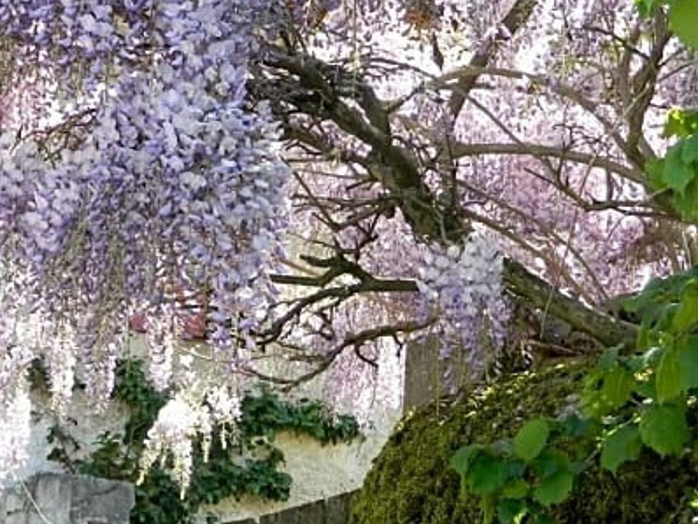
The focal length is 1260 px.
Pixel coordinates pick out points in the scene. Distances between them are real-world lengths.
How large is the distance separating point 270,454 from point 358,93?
2.98 m

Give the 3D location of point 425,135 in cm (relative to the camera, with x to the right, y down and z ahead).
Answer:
(23, -37, 377)

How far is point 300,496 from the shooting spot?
6.07 metres

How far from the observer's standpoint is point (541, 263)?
4.15 m

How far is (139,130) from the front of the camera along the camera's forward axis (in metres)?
2.67

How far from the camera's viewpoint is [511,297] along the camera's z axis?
3.31 metres

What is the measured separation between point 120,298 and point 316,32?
1016mm

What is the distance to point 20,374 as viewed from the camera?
474 centimetres

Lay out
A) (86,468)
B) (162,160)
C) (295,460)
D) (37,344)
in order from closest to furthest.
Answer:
1. (162,160)
2. (37,344)
3. (86,468)
4. (295,460)

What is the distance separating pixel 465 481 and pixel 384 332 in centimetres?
187

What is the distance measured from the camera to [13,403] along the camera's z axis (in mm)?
4948

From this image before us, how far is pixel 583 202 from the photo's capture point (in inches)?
150

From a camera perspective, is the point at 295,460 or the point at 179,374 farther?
the point at 295,460

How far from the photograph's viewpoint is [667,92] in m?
3.98

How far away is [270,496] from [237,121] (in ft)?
11.2

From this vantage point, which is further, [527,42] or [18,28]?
[527,42]

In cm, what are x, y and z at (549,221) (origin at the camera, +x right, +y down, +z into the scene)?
(66, -13, 416)

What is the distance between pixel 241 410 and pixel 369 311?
1148mm

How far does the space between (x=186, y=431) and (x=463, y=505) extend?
3.04 meters

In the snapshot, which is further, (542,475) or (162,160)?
(162,160)

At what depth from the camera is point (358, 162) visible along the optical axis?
352 centimetres

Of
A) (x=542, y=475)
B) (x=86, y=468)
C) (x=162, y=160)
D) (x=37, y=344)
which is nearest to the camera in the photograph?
(x=542, y=475)

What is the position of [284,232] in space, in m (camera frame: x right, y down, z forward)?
(-0.14, -0.07, 2.86)
